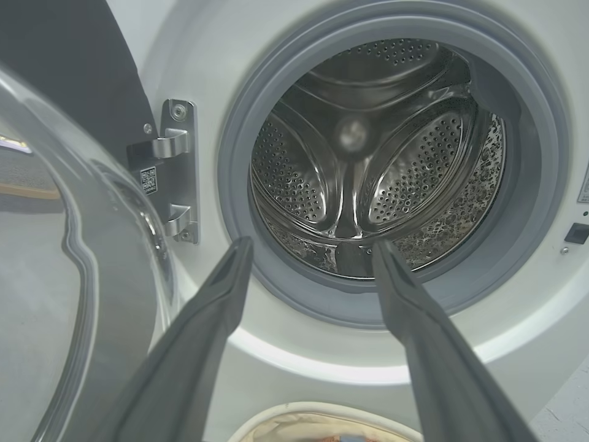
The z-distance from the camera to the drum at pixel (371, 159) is 0.639 m.
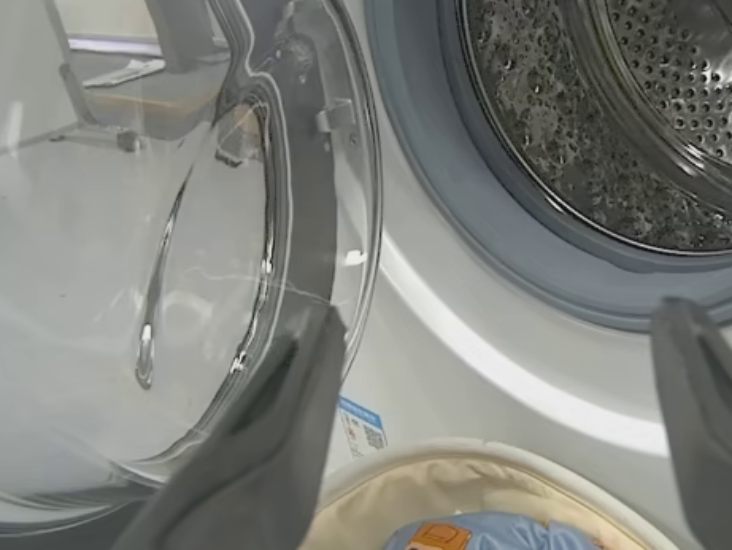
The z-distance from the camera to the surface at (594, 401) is 0.534 m.
